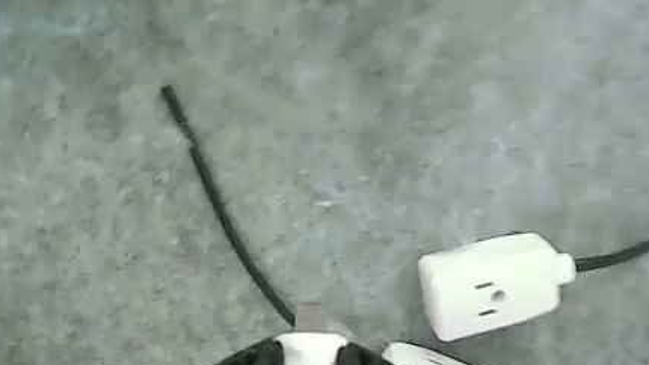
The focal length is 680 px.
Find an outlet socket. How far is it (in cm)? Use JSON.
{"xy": [495, 288], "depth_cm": 25.9}
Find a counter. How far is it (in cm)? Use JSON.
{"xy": [618, 73], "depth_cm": 26.0}
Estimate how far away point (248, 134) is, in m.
0.237
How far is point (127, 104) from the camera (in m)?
0.226
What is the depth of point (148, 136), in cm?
23.0
